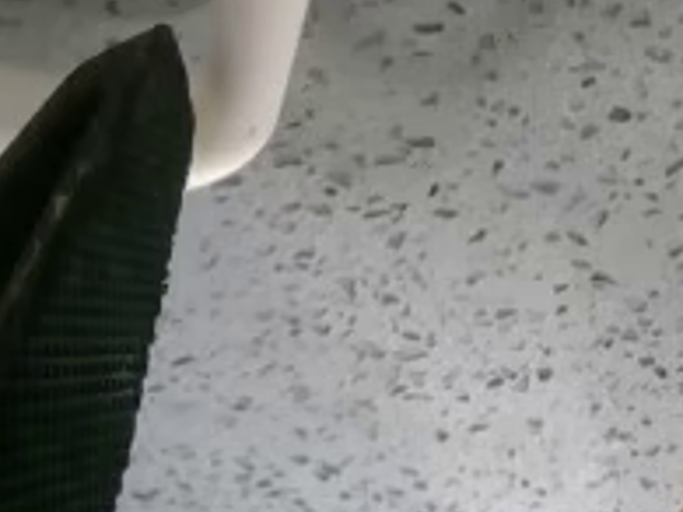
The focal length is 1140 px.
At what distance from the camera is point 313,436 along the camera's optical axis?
0.742 feet

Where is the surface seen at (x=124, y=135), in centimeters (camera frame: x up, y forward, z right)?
(1.1, 10.4, -1.9)

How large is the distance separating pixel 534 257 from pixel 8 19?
0.090 m

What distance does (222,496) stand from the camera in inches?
9.46

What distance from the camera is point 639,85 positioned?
16.6 centimetres

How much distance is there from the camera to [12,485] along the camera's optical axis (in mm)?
85

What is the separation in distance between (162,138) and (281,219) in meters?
0.074

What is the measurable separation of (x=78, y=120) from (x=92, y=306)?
1.8 centimetres

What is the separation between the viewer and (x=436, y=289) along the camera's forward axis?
0.648ft

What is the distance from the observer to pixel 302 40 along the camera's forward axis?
0.163 m

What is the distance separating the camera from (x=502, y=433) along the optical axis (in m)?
0.225

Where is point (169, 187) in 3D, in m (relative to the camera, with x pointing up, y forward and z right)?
(0.007, 0.117, -0.017)

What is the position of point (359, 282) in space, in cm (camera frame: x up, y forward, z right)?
(-0.4, 19.7, 0.4)

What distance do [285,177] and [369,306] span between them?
0.105 feet

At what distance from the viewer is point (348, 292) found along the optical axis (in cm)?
19.9

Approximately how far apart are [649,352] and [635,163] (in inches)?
1.82

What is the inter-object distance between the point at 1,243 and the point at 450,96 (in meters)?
0.088

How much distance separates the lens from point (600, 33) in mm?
160

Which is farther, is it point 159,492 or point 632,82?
point 159,492
